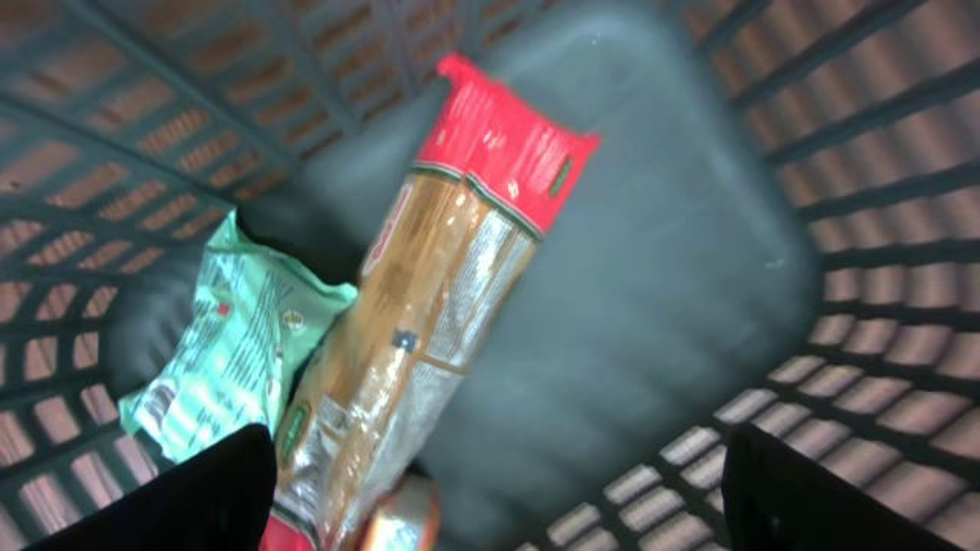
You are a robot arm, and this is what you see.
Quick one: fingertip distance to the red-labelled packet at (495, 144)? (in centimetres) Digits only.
17.0
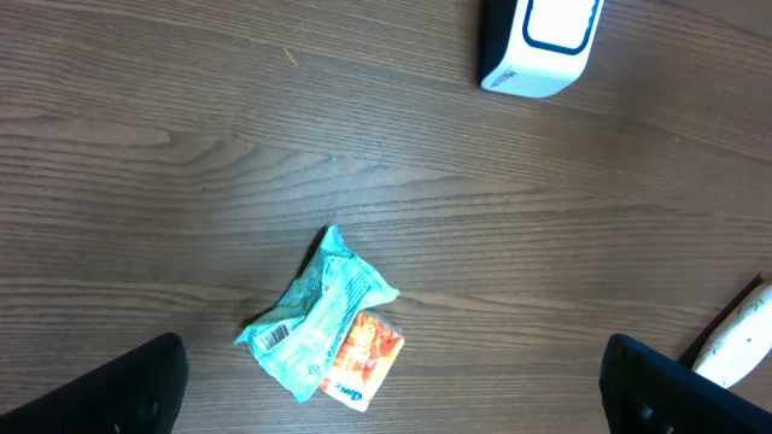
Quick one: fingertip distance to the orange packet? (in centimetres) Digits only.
25.8
